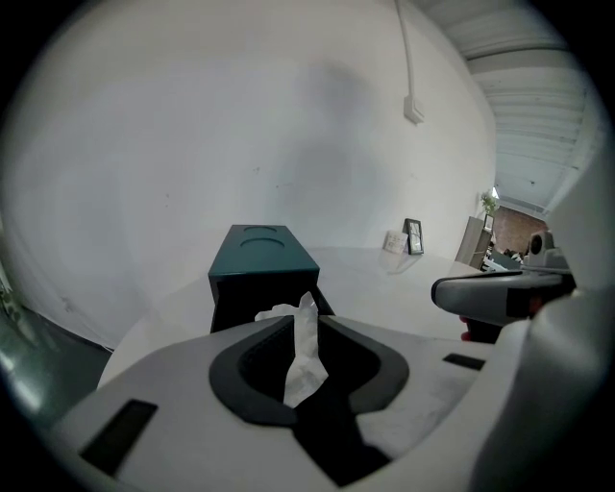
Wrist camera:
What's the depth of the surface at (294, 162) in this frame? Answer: 0.347m
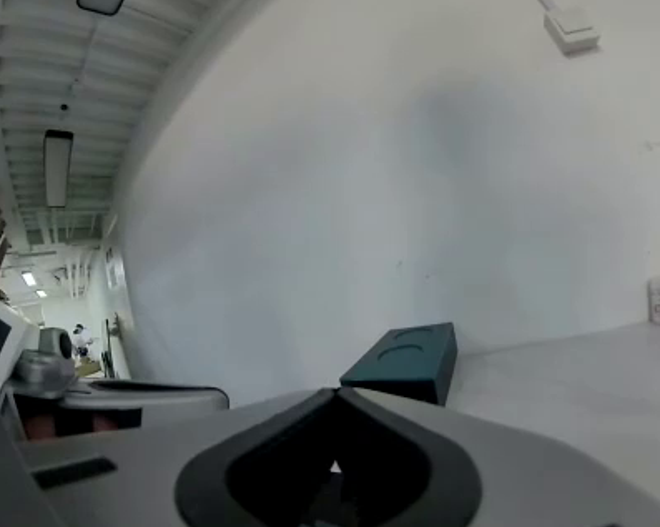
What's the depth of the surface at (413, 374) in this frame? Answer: 0.324m
